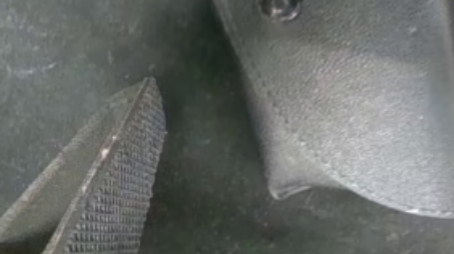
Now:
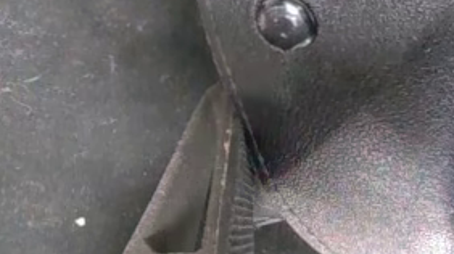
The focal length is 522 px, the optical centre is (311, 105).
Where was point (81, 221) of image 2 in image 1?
hidden
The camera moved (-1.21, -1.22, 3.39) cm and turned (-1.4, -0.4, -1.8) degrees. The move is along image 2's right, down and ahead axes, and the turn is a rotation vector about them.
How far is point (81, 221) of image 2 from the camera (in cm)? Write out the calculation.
In image 1: hidden, so can't triangulate
Estimated depth ≈ 13.9 cm
